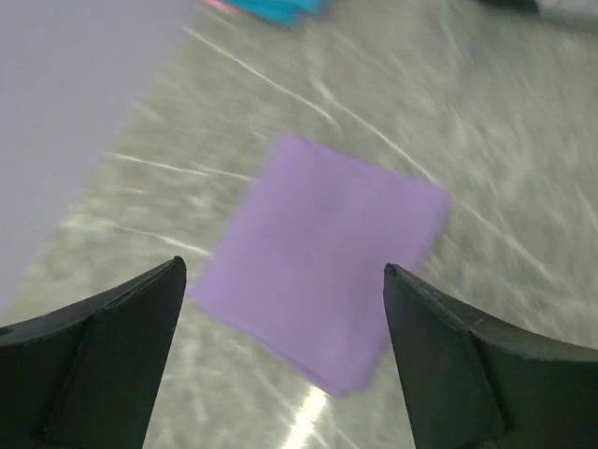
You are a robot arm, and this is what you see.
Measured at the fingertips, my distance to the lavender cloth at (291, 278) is 283 mm.
